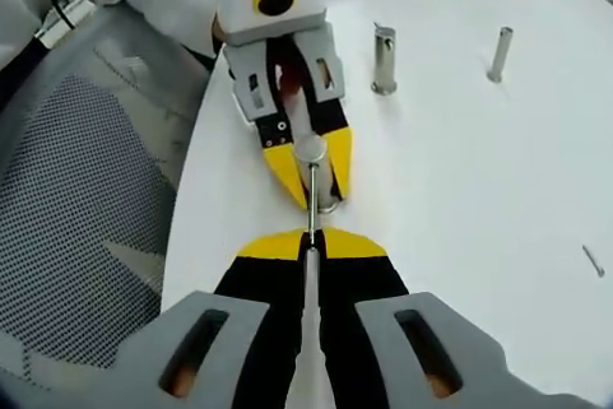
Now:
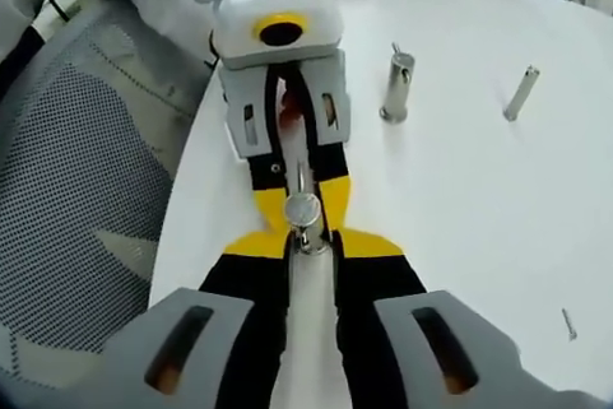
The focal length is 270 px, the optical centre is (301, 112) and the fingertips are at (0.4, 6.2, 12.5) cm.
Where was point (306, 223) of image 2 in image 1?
[316, 158]
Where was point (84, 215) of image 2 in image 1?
[90, 225]
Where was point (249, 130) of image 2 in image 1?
[255, 97]
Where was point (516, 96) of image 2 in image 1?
[497, 57]
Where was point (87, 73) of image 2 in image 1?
[92, 81]
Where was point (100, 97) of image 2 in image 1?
[104, 105]
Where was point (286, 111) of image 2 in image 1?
[284, 89]
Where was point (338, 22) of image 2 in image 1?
out of view
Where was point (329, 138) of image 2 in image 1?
[327, 96]
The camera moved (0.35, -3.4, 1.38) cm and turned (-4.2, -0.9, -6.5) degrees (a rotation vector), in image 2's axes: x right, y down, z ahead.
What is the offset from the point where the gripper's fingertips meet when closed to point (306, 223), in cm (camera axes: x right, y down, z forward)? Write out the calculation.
Match in image 1: (316, 158)
Lens distortion: too large to triangulate
Depth by eye ≈ 12.5 cm
Right of the camera ≈ 0.2 cm
Down from the camera ≈ 5.5 cm
Offset = (right, down, depth) - fingertips = (0.2, 5.5, 12.5) - (0.4, 6.2, 12.5) = (-0.2, -0.7, 0.0) cm
Is that point where the fingertips would close? yes
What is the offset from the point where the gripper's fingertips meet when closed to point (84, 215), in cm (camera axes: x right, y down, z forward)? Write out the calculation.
Match in image 1: (90, 225)
Lens distortion: too large to triangulate
Depth by eye ≈ 16.8 cm
Right of the camera ≈ -19.3 cm
Down from the camera ≈ 9.3 cm
Offset = (right, down, depth) - fingertips = (-19.3, 9.3, 16.8) - (0.4, 6.2, 12.5) = (-19.7, 3.1, 4.3) cm
Is that point where the fingertips would close? no
